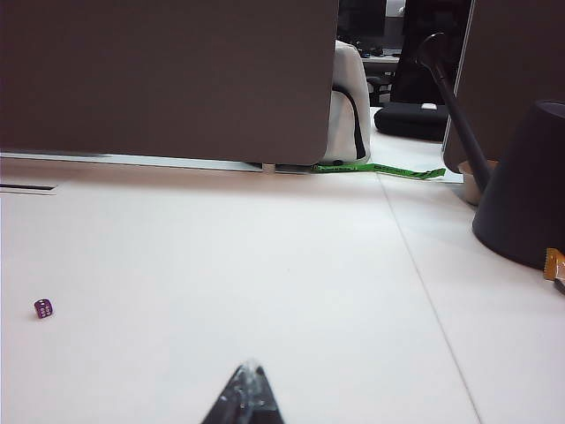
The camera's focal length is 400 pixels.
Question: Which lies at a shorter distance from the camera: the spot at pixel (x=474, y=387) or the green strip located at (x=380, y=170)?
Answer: spot at pixel (x=474, y=387)

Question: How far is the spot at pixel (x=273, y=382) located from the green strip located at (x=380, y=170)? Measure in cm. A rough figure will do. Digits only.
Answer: 53

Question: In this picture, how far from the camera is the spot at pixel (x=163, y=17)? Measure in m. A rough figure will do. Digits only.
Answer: 0.61

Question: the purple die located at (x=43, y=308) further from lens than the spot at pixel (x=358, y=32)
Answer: no

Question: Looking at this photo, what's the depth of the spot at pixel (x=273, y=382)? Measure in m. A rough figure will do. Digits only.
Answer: 0.30

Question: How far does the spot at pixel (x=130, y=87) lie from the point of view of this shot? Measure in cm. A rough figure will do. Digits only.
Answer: 66

